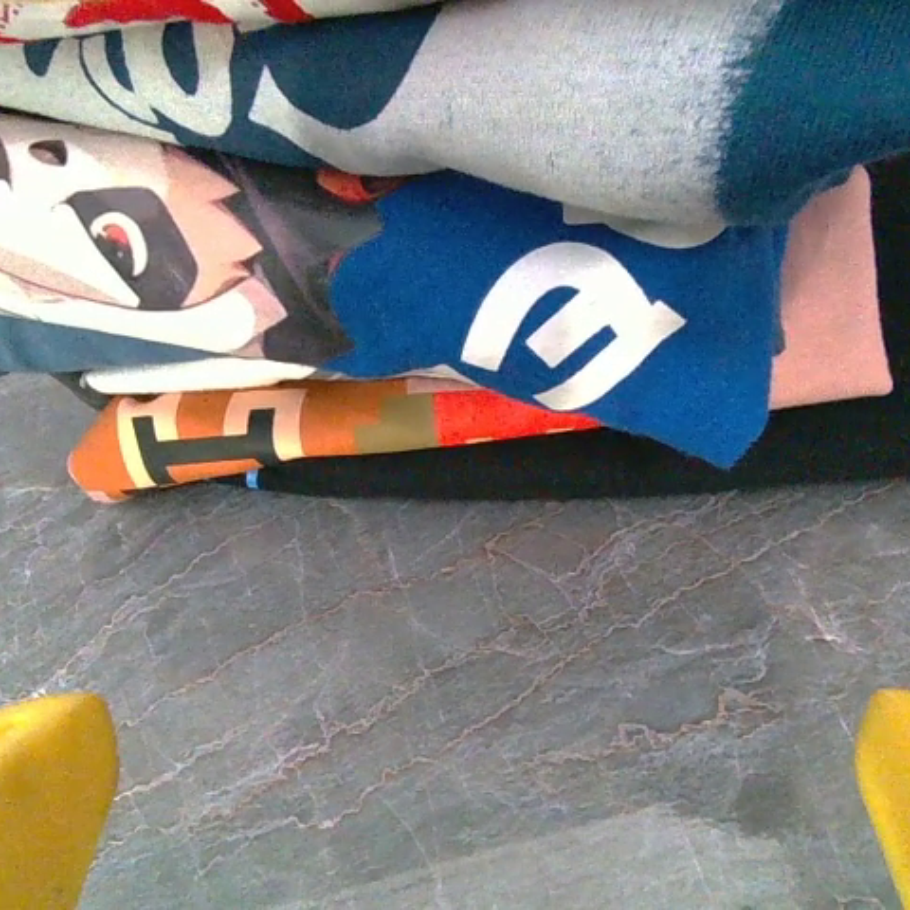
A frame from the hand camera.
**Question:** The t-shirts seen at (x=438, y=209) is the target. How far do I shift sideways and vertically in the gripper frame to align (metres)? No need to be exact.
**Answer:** left 0.01 and up 0.06

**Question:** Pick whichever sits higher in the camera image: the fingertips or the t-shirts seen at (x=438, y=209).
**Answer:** the t-shirts seen at (x=438, y=209)

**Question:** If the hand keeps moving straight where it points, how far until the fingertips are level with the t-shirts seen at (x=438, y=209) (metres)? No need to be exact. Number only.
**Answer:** 0.05

